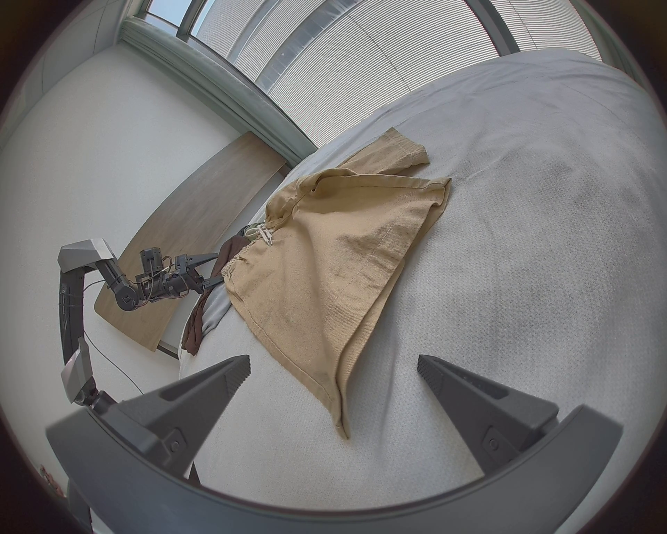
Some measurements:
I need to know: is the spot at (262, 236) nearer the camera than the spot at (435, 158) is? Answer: nope
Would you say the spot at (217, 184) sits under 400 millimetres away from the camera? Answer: nope
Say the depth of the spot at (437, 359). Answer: about 73 millimetres
